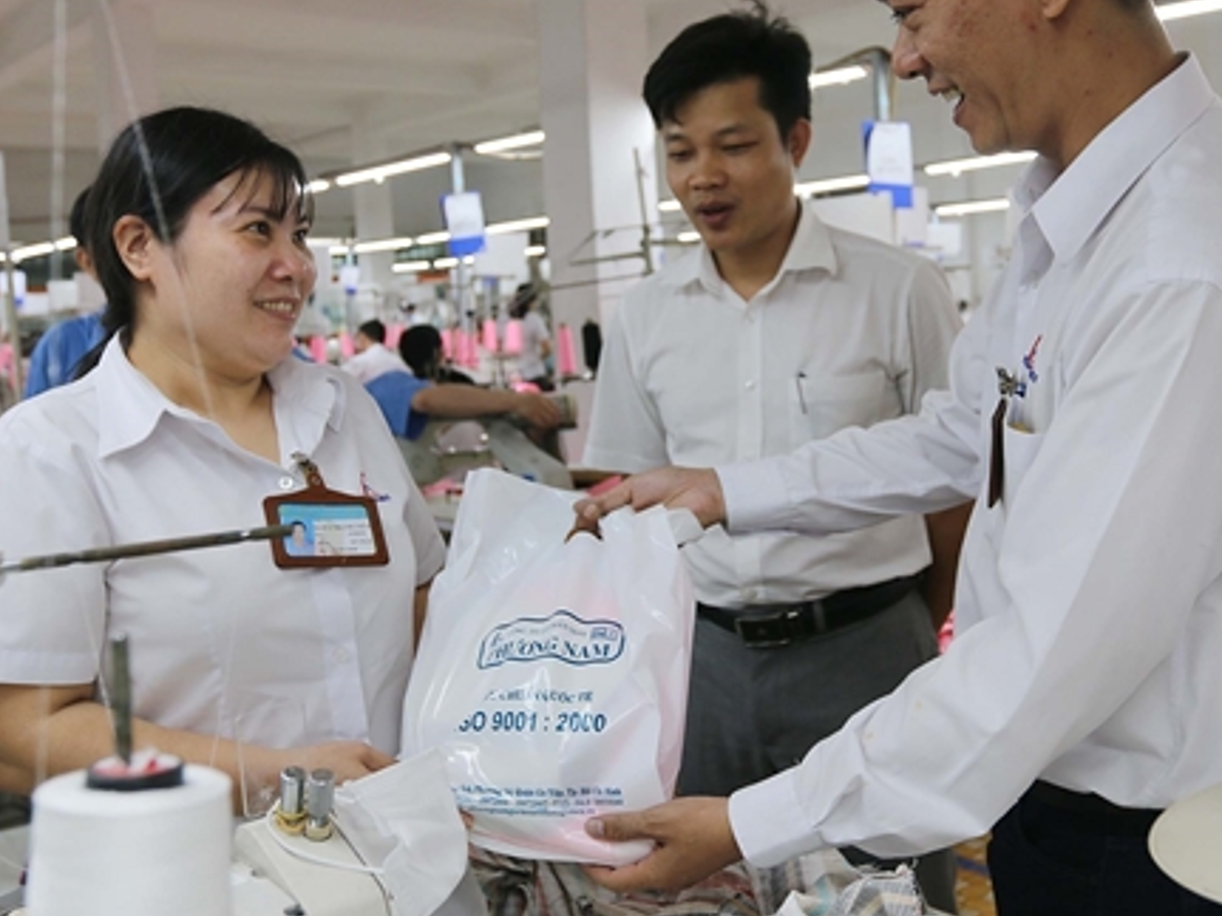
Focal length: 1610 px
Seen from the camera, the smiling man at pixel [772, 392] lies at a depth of 2.08 meters.
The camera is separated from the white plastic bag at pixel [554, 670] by 1.29 meters.
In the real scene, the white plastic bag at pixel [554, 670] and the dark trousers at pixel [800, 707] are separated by 0.75 meters, point to point.
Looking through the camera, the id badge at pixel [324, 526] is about 1.46 meters away.
